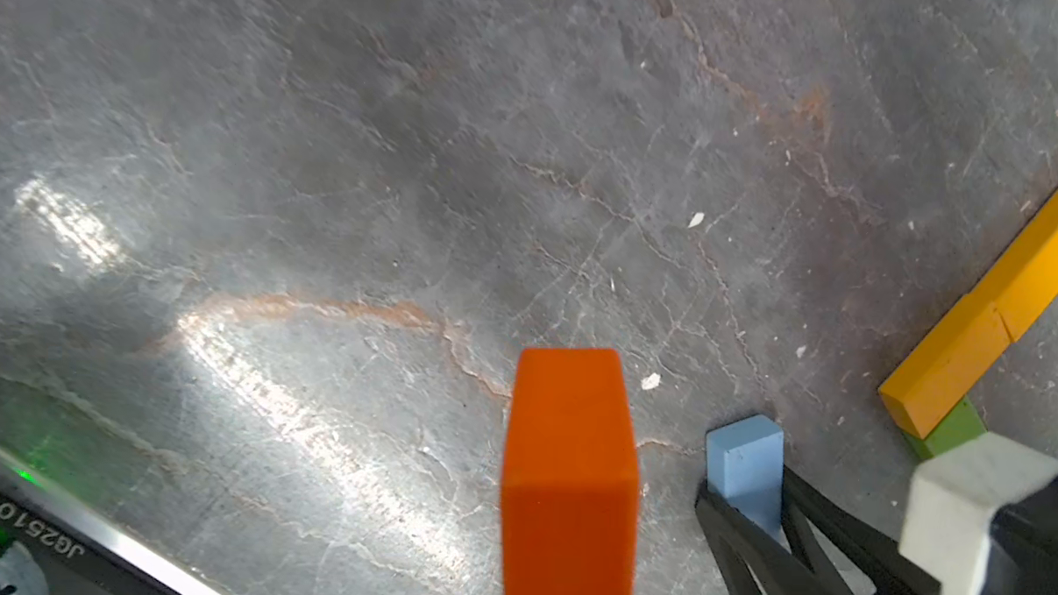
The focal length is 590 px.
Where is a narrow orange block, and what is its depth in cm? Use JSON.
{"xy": [965, 343], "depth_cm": 26.4}
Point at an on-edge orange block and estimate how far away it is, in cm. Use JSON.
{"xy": [573, 471], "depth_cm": 6.4}
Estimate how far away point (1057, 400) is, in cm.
32.9
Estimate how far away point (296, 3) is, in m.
0.151
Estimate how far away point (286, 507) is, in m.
0.191
